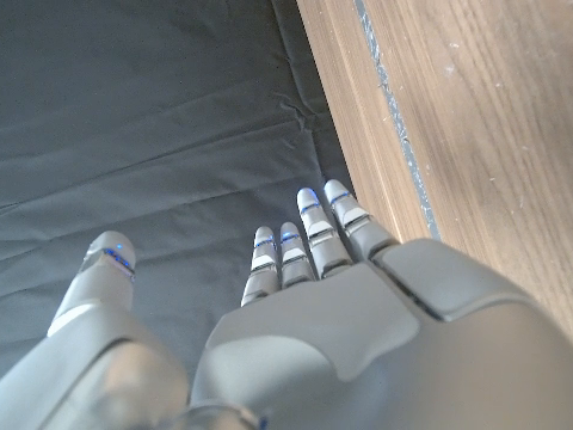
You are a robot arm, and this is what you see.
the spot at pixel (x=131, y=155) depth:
53.2cm
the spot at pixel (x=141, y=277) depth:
49.5cm
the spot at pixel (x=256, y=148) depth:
52.7cm
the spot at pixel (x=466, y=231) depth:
21.1cm
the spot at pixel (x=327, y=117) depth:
54.1cm
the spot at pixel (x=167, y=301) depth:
48.7cm
